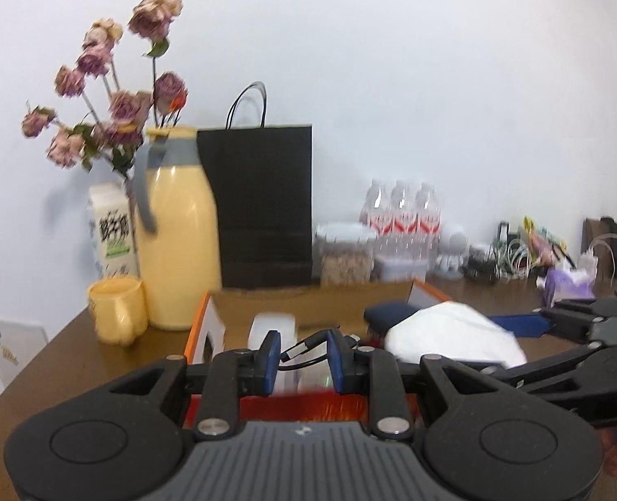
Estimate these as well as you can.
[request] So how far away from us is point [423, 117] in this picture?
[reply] 670 mm
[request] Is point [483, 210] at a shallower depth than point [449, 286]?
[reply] No
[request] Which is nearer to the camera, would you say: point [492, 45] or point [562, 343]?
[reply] Point [562, 343]
